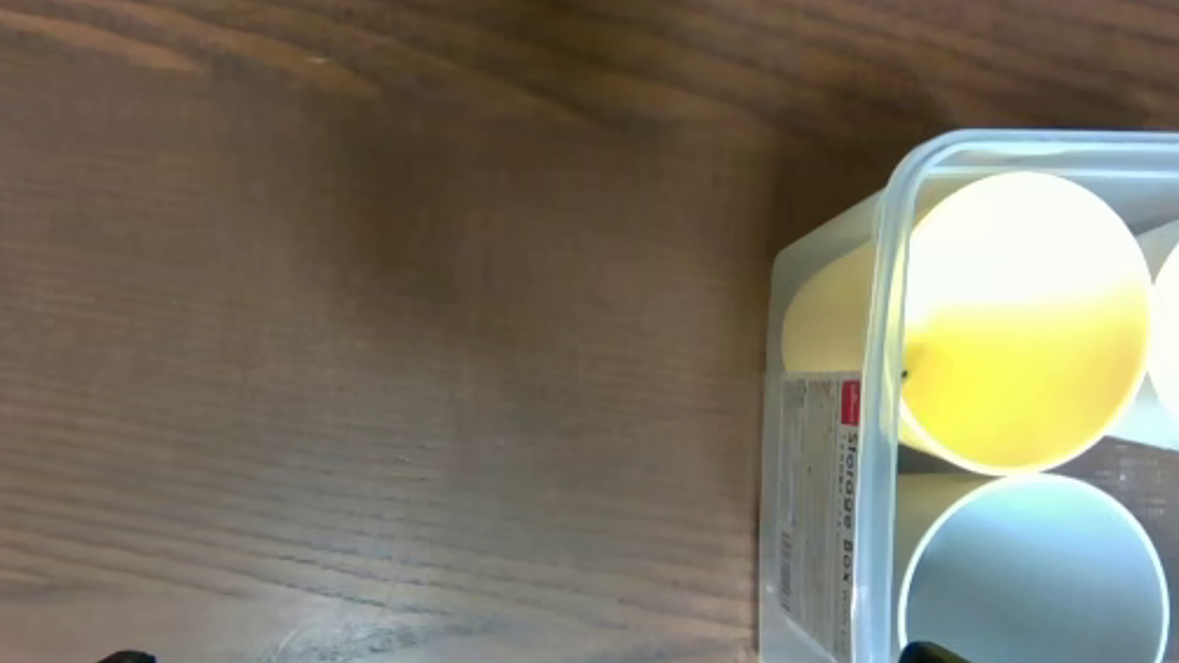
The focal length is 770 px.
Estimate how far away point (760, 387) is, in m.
0.282
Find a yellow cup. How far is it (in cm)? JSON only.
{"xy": [1027, 275], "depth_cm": 22.1}
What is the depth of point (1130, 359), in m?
0.199
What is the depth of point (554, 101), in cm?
26.9
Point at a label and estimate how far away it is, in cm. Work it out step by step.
Position in the image: (819, 397)
Opposite edges: (810, 637), (820, 374)
Size in the image = √((820 − 810)² + (637 − 374)²) = 263 px
True size ≈ 7.9 cm
Distance = focal length × true size / size in the image = 770 × 7.9 / 263 = 23.1 cm
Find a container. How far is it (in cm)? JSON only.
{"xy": [1163, 174], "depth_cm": 19.5}
